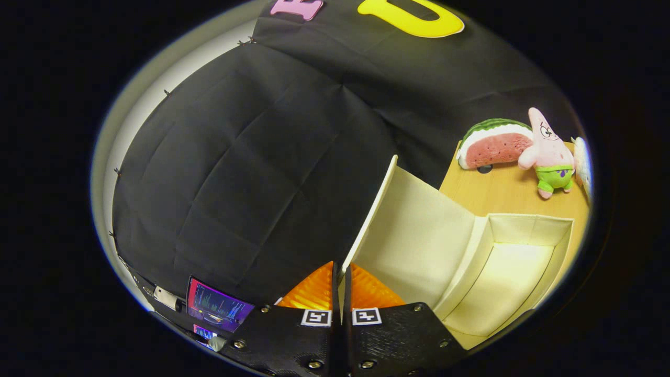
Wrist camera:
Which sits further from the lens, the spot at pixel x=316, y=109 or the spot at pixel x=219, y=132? Farther: the spot at pixel x=316, y=109
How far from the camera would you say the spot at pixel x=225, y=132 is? It's about 22.7 in away.
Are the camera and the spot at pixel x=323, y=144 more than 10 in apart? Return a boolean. True
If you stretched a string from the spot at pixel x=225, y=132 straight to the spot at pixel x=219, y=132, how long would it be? Looks like 1.2 in.
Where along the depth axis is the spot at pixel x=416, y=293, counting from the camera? Somewhere near 7.1 in.
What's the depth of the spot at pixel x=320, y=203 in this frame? About 29.6 in.
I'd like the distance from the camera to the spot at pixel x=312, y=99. Somewhere near 27.4 in.
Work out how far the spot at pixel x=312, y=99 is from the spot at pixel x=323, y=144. Estimated: 10.6 in.
